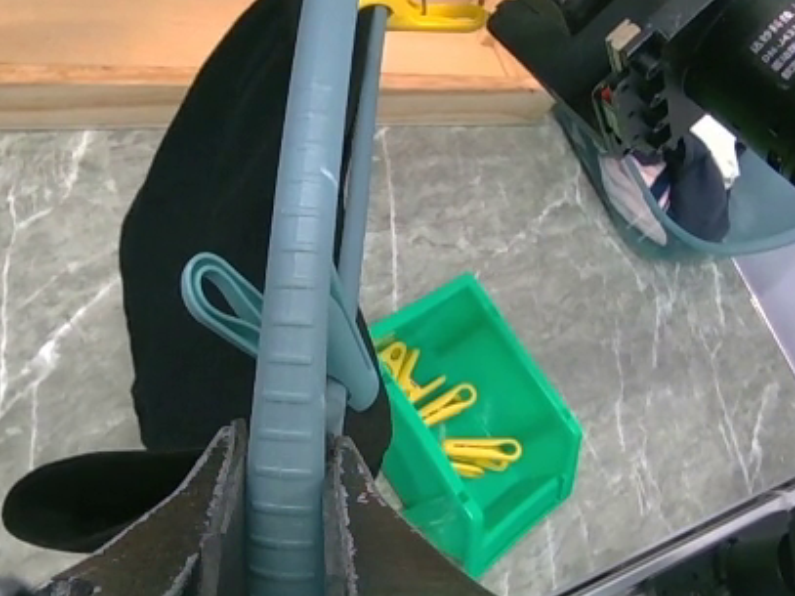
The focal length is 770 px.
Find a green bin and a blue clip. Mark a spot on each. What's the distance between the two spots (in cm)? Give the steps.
Green bin: pixel (477, 518), depth: about 48.2 cm
Blue clip: pixel (352, 358), depth: about 17.8 cm
Difference across the image: about 13.5 cm
Depth difference = 48.2 - 17.8 = 30.4 cm
Total distance = sqrt(difference across the image^2 + depth difference^2) = sqrt(13.5^2 + 30.4^2) = 33.3 cm
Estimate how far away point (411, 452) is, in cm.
50.2
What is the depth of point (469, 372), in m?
0.585
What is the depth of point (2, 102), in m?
0.516
